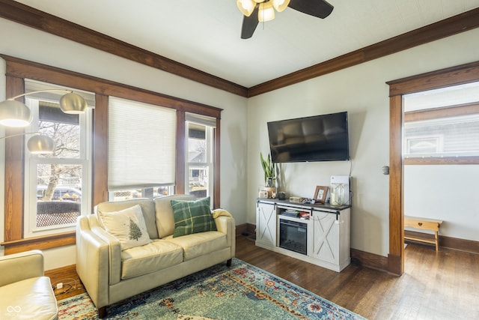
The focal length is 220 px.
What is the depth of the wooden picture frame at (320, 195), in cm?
341.2
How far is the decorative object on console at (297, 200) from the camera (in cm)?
353.1
